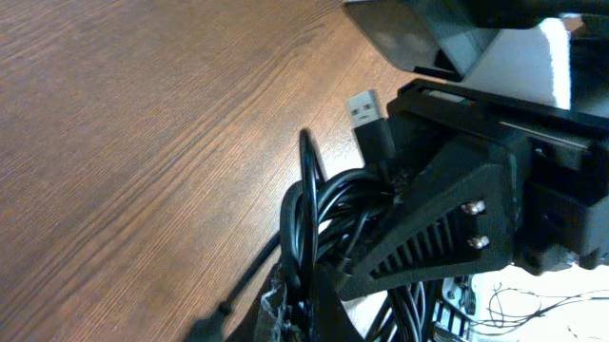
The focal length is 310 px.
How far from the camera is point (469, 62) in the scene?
0.351 feet

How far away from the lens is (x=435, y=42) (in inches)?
4.20

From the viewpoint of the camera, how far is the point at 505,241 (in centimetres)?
12.6

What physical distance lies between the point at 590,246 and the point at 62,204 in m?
0.332

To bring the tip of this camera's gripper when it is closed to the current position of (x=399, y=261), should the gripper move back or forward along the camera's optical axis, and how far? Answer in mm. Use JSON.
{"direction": "forward", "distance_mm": 35}

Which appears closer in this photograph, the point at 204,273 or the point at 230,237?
the point at 204,273

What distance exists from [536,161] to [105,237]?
0.973 feet

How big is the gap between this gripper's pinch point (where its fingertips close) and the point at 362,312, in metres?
0.289

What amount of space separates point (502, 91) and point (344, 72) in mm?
370

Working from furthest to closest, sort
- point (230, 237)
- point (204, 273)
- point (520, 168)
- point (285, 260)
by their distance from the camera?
point (230, 237) → point (204, 273) → point (520, 168) → point (285, 260)

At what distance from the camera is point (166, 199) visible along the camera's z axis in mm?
290

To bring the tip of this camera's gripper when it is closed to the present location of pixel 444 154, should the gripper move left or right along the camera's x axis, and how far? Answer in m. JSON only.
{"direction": "right", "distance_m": 0.054}

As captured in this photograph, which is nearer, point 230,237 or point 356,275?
point 356,275

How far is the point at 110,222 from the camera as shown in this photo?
262 millimetres

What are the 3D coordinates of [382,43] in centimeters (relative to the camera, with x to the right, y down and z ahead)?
(3.2, -5.3, 12.8)

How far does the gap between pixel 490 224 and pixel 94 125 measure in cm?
31.8

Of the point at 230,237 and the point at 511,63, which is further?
the point at 230,237

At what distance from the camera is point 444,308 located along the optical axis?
0.377 metres

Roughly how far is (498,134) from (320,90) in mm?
345

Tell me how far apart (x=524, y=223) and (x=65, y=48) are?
38.6cm

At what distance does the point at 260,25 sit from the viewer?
425 mm

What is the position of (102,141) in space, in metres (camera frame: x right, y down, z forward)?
(-0.186, -0.028, 0.280)

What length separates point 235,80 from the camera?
1.225 ft

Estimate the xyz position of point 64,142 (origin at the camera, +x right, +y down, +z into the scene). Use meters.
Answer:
(-0.209, -0.025, 0.266)

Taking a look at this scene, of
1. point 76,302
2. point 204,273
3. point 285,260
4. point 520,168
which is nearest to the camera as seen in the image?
point 285,260

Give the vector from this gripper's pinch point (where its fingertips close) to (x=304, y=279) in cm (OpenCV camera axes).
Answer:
(0.1, -0.4, -1.0)

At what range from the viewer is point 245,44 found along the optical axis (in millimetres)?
400
